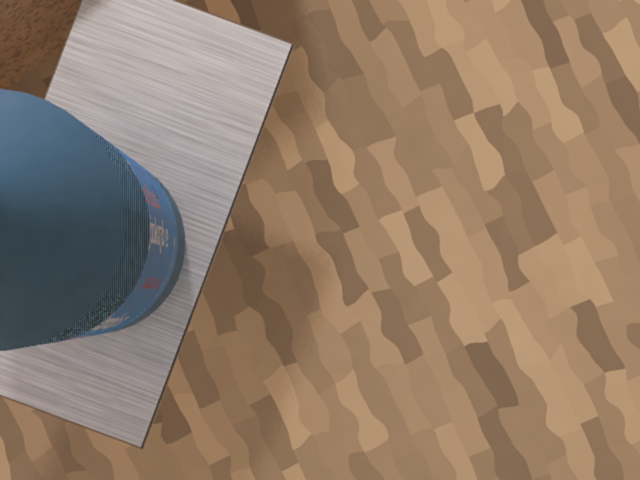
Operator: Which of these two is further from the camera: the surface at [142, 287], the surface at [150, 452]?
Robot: The surface at [150, 452]
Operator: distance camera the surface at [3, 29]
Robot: 788 mm
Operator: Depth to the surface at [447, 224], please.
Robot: 898 mm
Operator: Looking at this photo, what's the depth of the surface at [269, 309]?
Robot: 896 mm
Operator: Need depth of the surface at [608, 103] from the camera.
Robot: 901 mm
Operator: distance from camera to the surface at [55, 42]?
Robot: 879 mm
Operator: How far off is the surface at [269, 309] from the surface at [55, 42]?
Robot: 201 mm
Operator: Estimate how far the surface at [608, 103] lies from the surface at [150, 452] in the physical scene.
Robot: 344 mm
